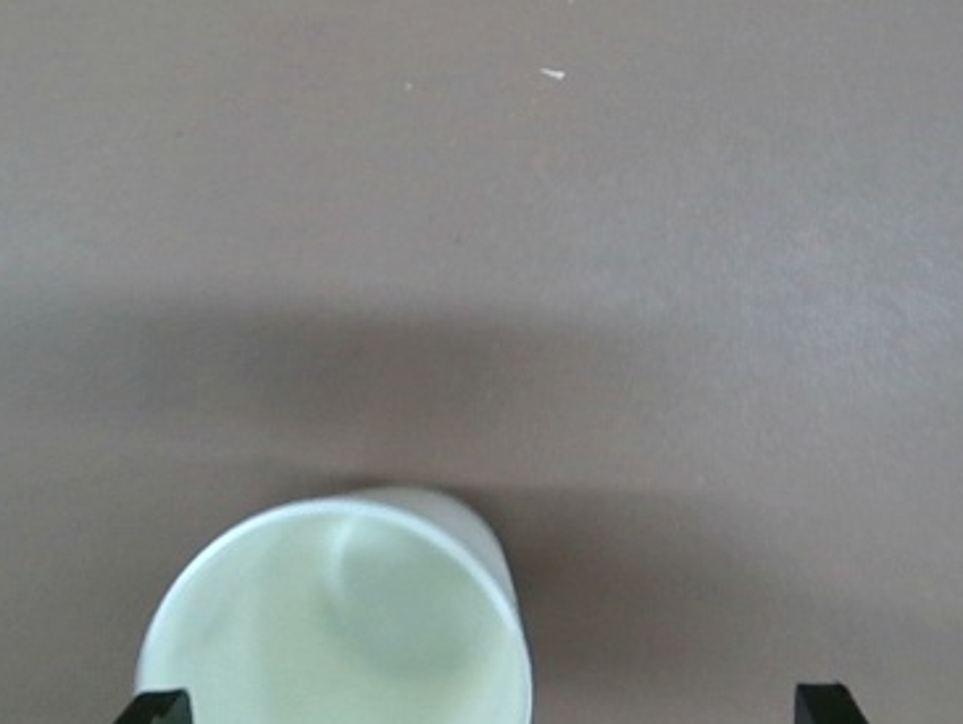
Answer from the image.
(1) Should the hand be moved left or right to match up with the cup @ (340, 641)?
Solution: left
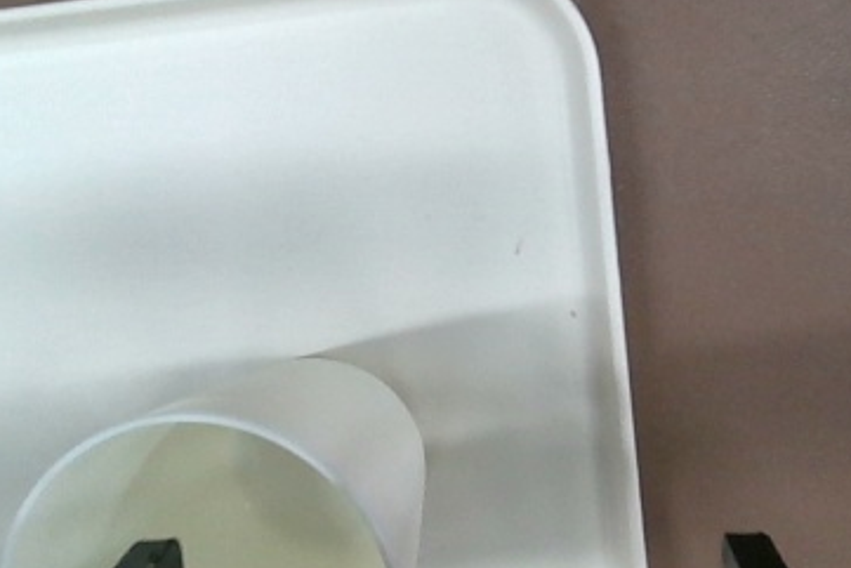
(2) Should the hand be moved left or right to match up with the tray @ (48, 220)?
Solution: left
